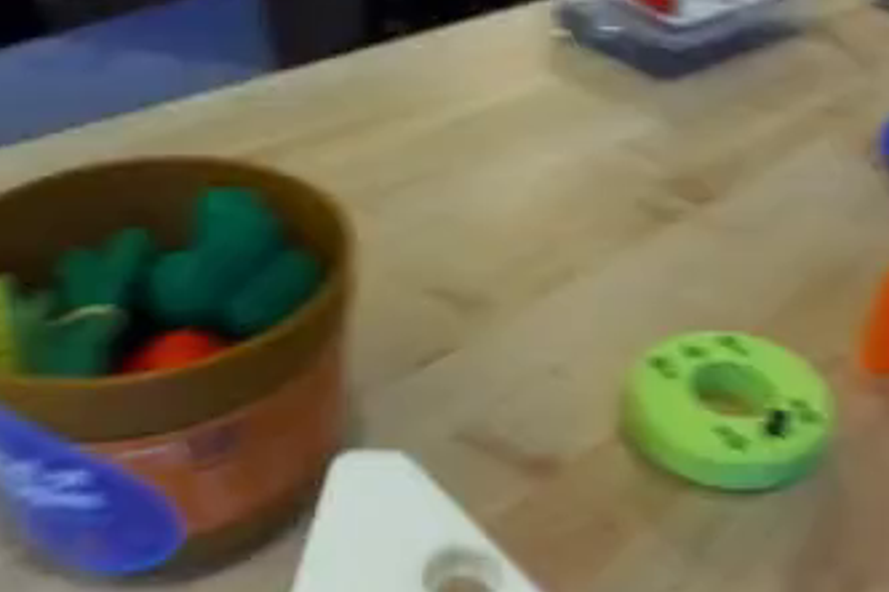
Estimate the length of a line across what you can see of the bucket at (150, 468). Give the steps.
Real size ~ 15.5 cm
Opposite edges: (118, 164), (154, 571)
Apparent size = sqrt((154 - 118)**2 + (571 - 164)**2) = 409 px
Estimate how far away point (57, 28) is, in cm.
140.3
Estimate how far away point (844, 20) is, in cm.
89.0
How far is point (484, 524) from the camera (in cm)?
37.2
